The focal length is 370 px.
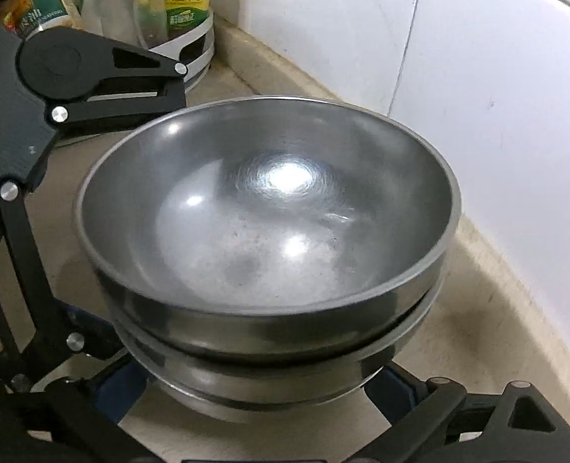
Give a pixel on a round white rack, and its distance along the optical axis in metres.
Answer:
(201,57), 0.324 metres

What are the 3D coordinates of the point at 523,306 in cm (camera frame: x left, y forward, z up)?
(-11.8, 15.3, -3.3)

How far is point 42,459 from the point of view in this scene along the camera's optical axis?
0.045 meters

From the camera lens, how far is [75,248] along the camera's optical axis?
0.200 m

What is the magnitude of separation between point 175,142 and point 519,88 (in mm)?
150

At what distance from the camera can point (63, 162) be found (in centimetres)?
25.2

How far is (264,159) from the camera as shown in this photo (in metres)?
0.148

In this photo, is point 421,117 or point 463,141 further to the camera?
point 421,117

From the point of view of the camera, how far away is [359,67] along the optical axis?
229 millimetres

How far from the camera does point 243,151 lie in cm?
14.7

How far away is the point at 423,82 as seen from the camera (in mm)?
185

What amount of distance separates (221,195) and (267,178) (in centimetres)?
1.9

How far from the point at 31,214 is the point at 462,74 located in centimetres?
27.5

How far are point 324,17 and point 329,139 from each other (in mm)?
154

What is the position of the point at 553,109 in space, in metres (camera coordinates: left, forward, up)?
(-0.114, 0.121, 0.054)

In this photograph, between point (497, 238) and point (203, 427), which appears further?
point (497, 238)

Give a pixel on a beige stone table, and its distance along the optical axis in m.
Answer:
(501, 323), 0.161 m

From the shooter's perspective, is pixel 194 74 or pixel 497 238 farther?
pixel 194 74

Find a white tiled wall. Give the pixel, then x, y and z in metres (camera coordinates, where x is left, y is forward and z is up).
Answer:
(501, 47), at (-0.099, 0.134, 0.085)

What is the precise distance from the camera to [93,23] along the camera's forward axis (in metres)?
0.266
